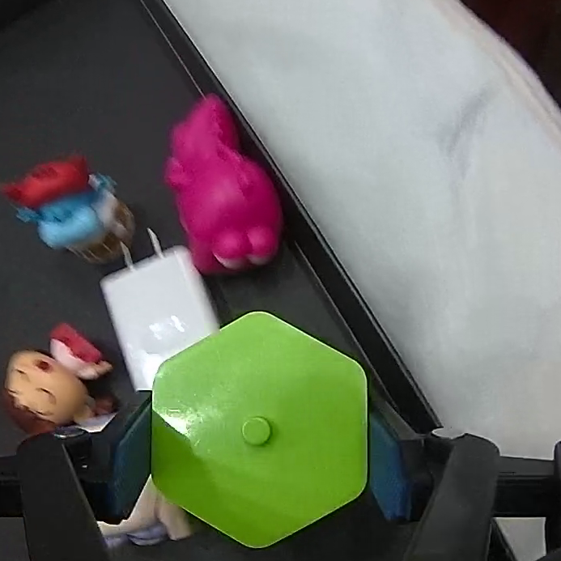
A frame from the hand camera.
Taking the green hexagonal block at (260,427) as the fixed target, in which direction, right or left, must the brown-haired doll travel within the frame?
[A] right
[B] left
[A] right

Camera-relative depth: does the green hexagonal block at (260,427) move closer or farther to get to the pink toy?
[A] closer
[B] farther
[B] farther

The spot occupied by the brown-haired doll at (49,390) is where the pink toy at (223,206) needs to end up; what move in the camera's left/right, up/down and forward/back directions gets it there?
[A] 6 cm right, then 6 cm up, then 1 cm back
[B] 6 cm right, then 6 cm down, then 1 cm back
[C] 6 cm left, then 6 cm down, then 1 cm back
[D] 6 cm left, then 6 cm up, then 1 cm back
[C] 6 cm left, then 6 cm down, then 1 cm back

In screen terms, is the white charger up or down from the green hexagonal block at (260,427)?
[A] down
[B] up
[B] up

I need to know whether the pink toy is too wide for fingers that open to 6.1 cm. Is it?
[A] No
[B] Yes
[A] No

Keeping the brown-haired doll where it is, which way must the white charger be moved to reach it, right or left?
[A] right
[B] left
[B] left

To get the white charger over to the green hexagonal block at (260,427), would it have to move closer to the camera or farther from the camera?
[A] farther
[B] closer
[B] closer

